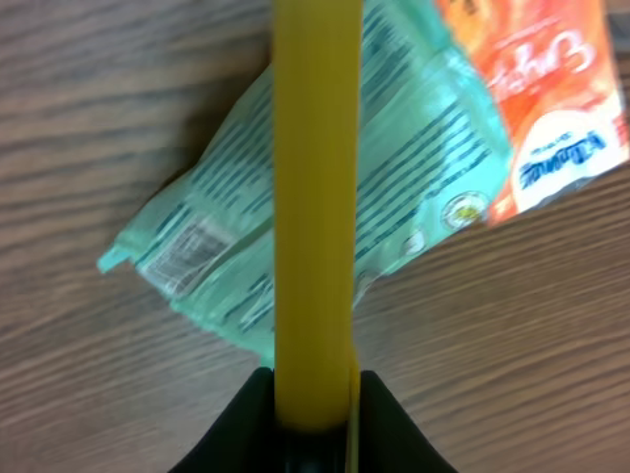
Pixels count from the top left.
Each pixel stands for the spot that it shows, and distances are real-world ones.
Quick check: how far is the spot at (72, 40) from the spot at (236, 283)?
Around 8.5 cm.
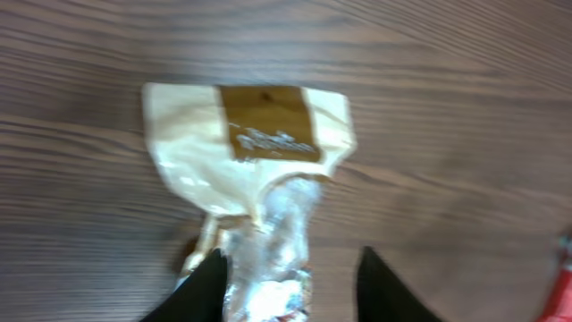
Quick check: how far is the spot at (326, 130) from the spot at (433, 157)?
Around 14.2 cm.
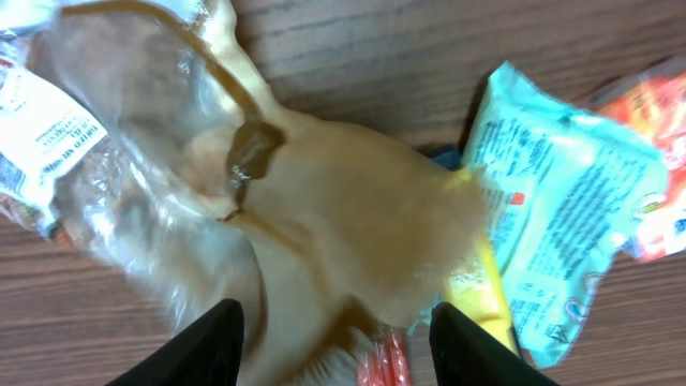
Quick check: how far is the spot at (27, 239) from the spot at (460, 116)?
Around 21.1 cm.
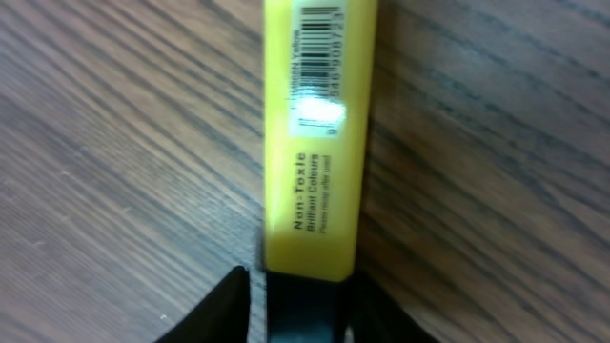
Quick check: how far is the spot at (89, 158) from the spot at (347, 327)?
Around 10.5 cm.
